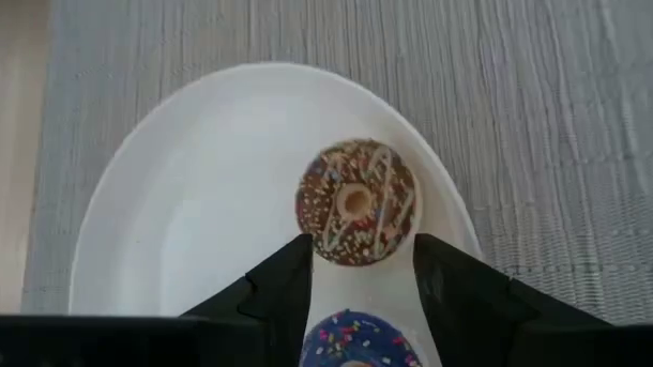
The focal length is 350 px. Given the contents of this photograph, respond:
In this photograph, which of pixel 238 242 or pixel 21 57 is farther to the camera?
pixel 21 57

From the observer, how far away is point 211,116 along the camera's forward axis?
165mm

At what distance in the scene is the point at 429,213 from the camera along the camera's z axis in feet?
0.37

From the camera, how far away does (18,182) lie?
9.61 inches

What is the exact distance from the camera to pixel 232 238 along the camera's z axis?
0.16 meters

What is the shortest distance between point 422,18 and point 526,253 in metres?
0.10

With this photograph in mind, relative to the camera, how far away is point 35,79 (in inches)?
10.15

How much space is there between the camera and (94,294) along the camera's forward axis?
17.6cm

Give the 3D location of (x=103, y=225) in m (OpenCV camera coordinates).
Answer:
(-0.117, 0.022, 0.179)

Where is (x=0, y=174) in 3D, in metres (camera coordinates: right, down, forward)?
(-0.246, -0.006, 0.256)

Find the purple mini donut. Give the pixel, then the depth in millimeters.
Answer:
(352, 353), 110 millimeters

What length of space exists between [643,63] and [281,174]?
13.3cm

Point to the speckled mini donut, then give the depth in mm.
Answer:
(355, 203), 121 mm

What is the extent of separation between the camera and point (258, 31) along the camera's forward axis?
0.588ft

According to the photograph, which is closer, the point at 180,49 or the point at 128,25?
the point at 180,49

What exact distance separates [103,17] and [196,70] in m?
0.11

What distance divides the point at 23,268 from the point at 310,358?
22.5 centimetres

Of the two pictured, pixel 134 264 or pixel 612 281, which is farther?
pixel 134 264

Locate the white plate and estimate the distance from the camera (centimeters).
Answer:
(192, 230), 16.8 centimeters

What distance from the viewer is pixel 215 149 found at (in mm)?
167
